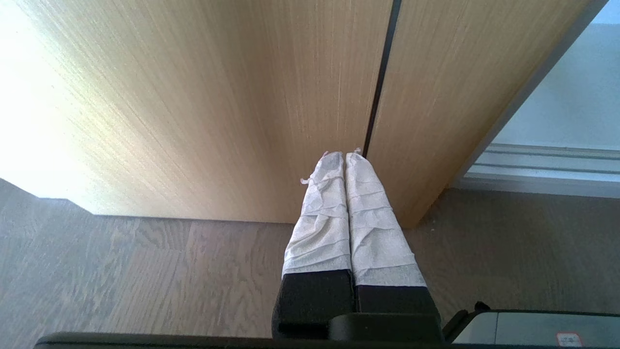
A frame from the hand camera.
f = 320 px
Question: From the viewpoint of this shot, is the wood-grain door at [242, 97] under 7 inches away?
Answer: no

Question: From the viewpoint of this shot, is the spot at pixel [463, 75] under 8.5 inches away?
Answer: no

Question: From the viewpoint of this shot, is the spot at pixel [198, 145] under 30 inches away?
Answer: yes

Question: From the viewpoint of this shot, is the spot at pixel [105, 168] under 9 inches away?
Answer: no

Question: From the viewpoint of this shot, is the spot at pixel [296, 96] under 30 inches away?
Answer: yes

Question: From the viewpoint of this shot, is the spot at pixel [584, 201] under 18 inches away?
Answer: no

